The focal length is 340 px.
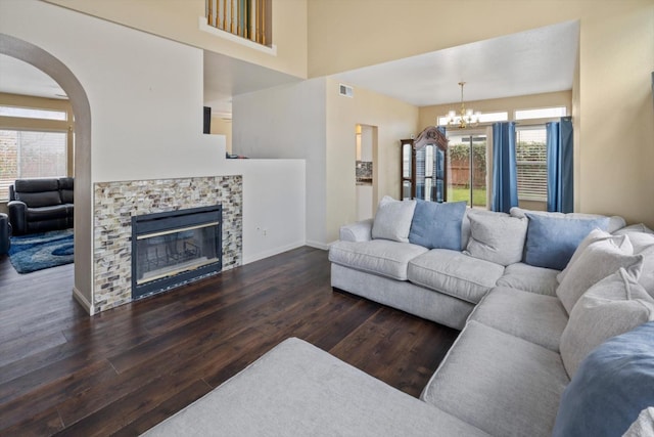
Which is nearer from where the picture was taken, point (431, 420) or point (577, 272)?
point (431, 420)

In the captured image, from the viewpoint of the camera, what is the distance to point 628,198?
9.98 feet

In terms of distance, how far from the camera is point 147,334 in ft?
9.05

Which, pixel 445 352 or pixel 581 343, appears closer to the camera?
pixel 581 343

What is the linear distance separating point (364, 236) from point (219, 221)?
182 cm

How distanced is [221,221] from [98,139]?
1563 mm

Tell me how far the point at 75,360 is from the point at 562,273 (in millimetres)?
3427

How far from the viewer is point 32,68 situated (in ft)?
17.0

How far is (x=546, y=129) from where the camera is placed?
20.0 ft

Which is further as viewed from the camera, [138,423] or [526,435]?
[138,423]

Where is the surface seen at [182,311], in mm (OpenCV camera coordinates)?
(-1343, 864, 3170)

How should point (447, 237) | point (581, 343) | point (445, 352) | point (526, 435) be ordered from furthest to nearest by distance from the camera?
point (447, 237) → point (445, 352) → point (581, 343) → point (526, 435)

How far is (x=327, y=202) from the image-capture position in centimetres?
524

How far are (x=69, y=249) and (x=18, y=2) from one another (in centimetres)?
364

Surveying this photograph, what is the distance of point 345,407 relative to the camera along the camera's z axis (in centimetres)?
120

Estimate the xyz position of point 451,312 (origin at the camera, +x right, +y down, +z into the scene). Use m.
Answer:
(0.99, 0.75, 2.73)

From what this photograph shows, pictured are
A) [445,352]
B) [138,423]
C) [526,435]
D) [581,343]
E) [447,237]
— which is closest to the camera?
[526,435]

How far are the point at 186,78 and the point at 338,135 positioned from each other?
233 cm

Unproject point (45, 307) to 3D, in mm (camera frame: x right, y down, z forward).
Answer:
(-2651, 837, 3213)

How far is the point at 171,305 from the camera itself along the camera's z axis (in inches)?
130

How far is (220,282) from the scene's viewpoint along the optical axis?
3.90 metres

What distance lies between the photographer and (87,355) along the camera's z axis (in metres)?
2.45

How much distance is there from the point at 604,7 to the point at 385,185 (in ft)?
13.2
